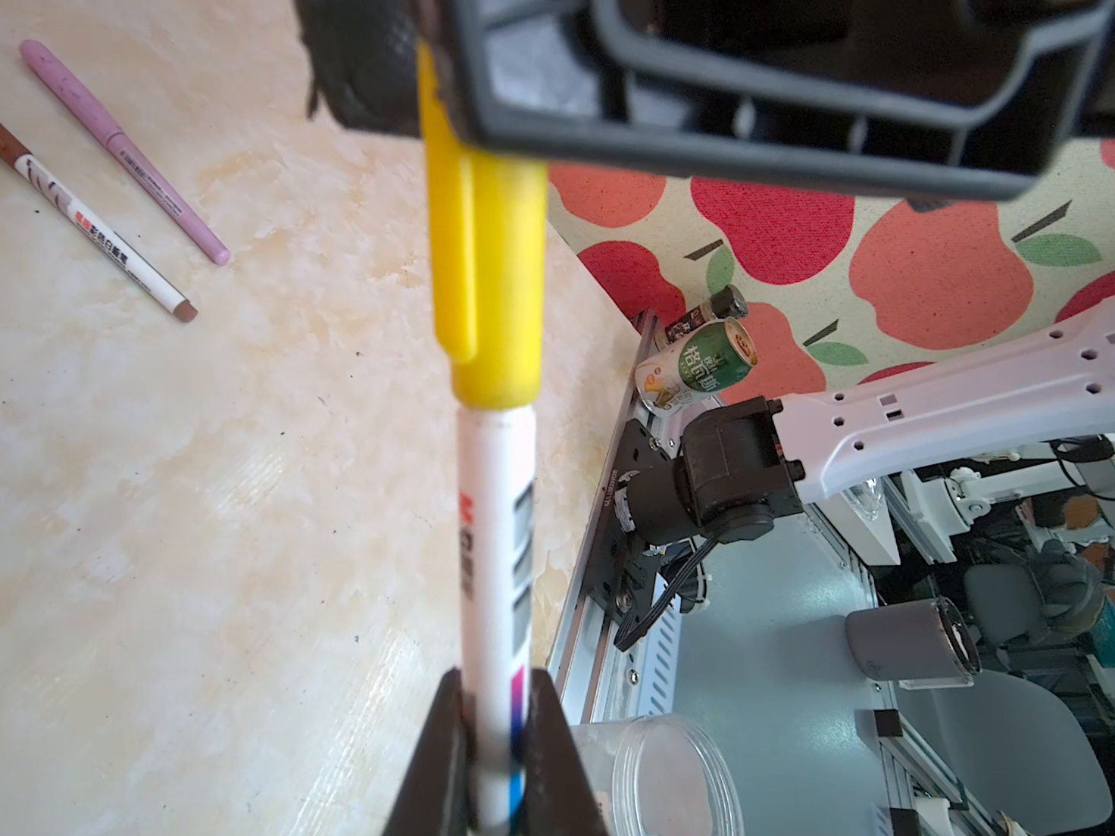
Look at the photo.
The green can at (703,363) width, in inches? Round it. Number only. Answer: 2
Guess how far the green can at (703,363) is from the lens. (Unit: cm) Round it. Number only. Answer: 51
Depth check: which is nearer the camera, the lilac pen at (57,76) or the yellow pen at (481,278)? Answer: yellow pen
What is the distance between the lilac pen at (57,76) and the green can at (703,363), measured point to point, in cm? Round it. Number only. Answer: 52
